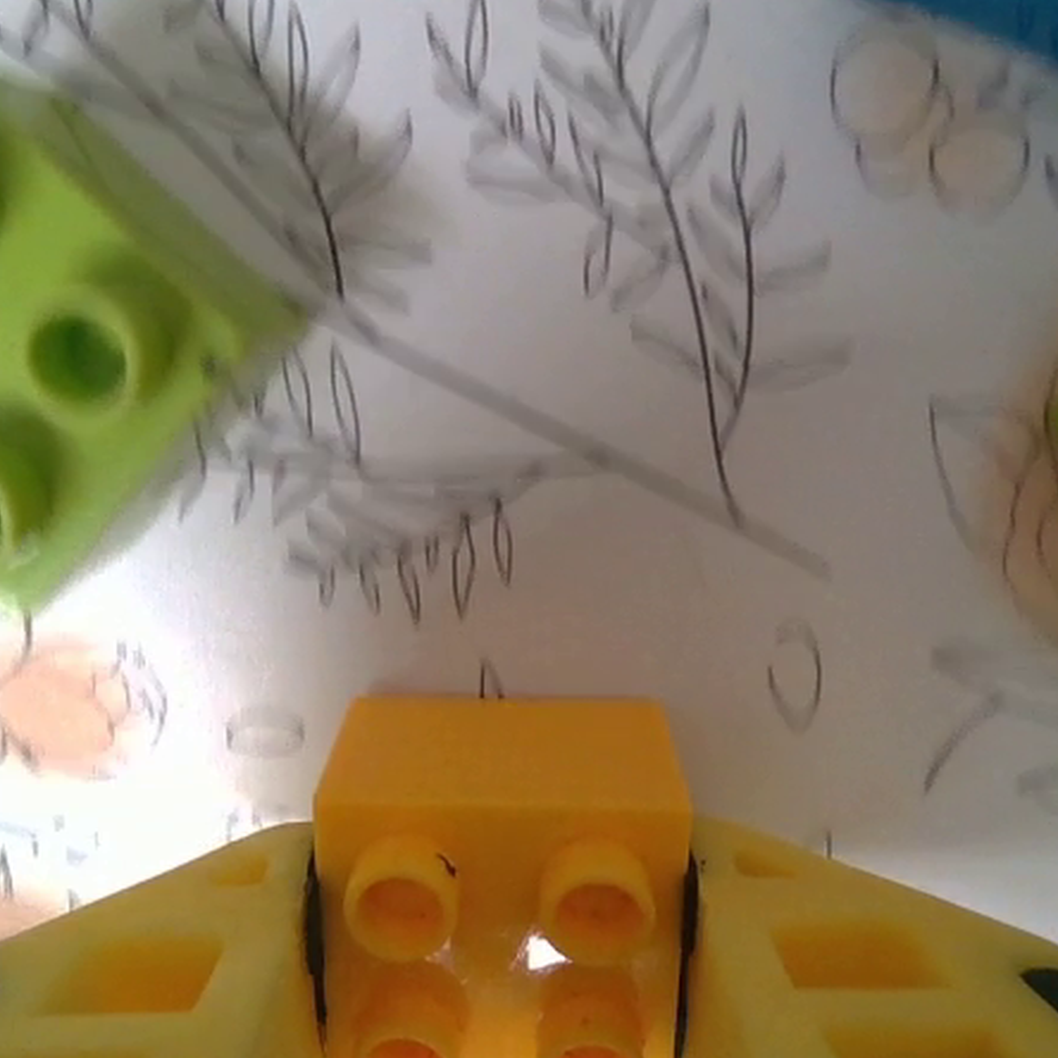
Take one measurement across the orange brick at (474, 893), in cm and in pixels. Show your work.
True size ≈ 3.0 cm
Edges: (322, 893), (680, 893)
Size in pixels = 680 - 322 = 358 px
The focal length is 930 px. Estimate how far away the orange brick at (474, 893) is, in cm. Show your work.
Distance from the camera = focal length * true size / size in pixels = 930 * 3.0 / 358 = 7.8 cm
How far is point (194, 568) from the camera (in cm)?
9.5
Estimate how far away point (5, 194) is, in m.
0.07
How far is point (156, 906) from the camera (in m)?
0.07
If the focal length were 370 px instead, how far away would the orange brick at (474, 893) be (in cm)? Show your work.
Distance from the camera = focal length * true size / size in pixels = 370 * 3.0 / 358 = 3.1 cm
